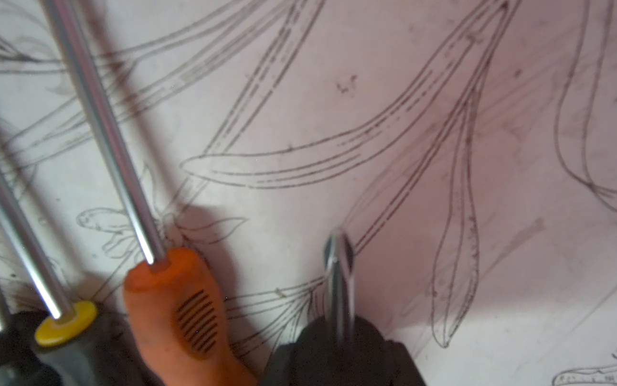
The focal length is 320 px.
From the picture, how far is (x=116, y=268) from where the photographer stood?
106 mm

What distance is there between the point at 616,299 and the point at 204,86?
0.416ft

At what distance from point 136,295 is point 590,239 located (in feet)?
0.383

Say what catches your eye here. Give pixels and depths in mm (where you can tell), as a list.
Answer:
- orange-handled screwdriver (182, 326): 85 mm
- table (534, 97): 65 mm
- stubby screwdriver (337, 281)

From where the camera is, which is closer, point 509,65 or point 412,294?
point 509,65

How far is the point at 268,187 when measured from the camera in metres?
0.084

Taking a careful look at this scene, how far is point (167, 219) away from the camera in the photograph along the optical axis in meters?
0.093

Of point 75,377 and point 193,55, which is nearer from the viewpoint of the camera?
point 193,55

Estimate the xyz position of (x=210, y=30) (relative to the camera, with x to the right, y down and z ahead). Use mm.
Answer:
(-20, -32, 68)

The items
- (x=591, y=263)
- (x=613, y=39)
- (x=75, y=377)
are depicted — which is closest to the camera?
(x=613, y=39)

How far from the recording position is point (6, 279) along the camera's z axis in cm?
11.3

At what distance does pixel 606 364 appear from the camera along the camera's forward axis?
0.101 metres

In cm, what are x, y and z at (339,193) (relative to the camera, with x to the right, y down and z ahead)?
(0.8, 0.0, 8.3)

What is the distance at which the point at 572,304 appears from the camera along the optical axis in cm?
9.1

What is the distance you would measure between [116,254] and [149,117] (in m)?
0.045

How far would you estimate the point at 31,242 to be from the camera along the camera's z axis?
9.4cm

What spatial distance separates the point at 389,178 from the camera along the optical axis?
0.079m

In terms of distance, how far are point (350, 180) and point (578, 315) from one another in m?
0.083
